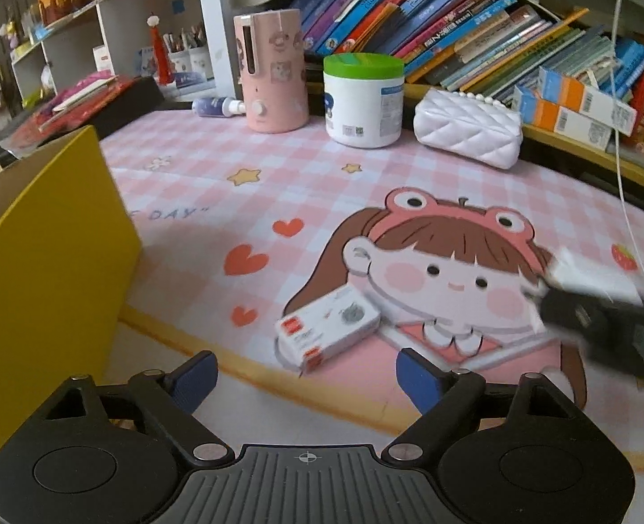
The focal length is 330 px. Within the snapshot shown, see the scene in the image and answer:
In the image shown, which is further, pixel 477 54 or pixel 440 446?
pixel 477 54

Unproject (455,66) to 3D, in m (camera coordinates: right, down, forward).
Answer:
(0.199, -0.288, 0.403)

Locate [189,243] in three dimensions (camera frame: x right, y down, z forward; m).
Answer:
(-0.108, -0.016, 0.258)

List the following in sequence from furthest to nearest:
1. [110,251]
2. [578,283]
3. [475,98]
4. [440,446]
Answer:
[475,98] → [110,251] → [578,283] → [440,446]

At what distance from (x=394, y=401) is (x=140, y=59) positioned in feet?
2.887

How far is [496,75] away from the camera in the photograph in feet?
1.202

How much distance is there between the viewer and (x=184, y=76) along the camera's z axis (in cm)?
62.8

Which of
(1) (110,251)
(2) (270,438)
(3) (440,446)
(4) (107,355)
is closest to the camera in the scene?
(3) (440,446)

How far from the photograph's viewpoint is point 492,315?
198mm

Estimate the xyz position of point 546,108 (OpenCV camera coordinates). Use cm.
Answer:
(28.9, -19.9, 32.4)

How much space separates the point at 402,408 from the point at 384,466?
0.379 feet

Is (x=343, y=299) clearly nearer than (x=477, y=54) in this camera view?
Yes

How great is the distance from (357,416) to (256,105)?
36.4 centimetres

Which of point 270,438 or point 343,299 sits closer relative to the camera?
point 270,438

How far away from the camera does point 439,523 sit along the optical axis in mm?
39

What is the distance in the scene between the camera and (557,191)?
0.307m

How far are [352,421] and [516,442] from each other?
0.369 feet

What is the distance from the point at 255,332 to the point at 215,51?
453 mm

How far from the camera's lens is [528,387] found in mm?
79

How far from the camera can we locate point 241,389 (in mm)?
170

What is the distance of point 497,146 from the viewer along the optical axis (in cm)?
30.2

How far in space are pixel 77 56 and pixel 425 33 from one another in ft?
3.565

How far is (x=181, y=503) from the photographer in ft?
0.138
